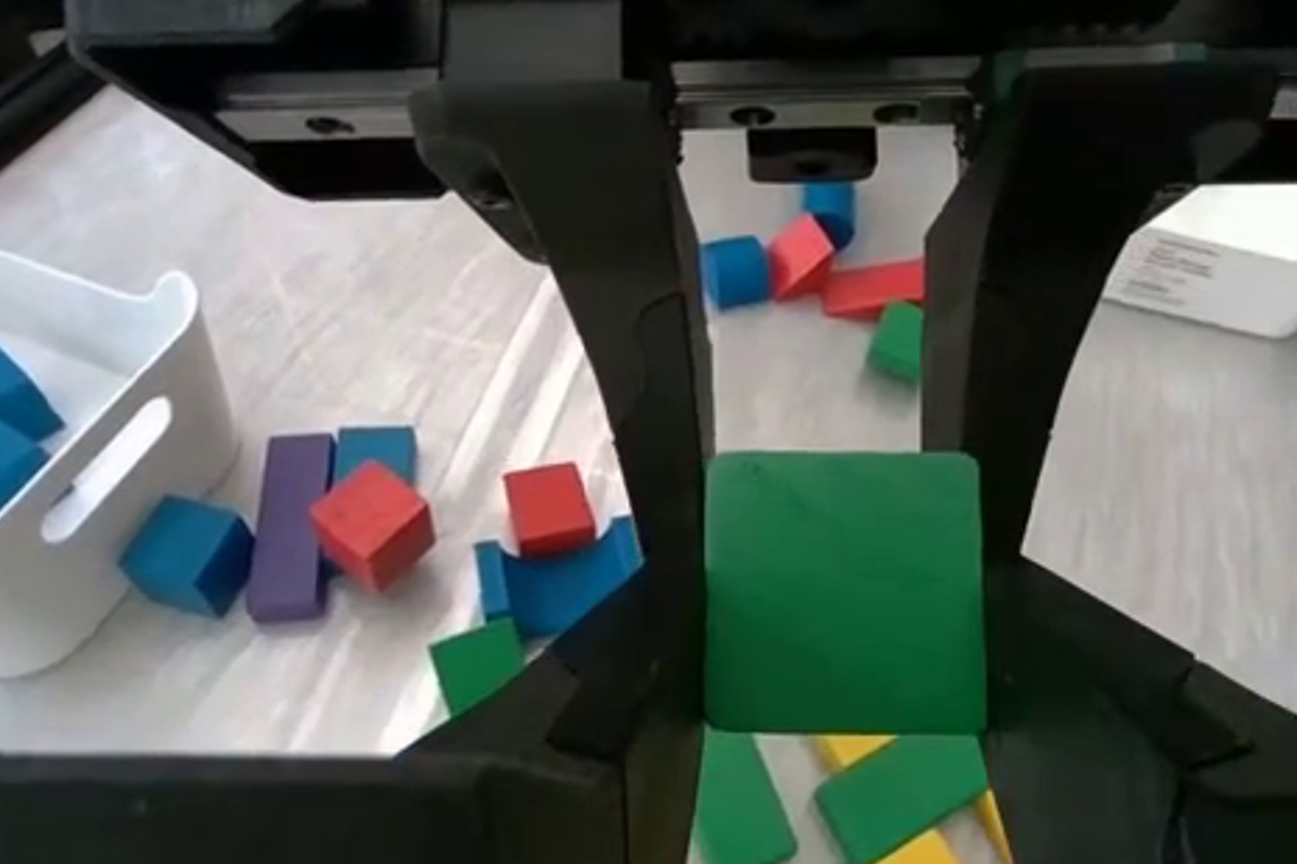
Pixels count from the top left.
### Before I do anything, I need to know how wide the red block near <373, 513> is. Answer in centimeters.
3.9 cm

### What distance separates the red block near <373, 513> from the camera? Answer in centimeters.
32.2 cm

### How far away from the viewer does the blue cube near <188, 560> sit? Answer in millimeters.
317 mm

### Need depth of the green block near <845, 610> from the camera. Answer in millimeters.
96 mm

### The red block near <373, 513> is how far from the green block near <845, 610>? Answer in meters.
0.265 m

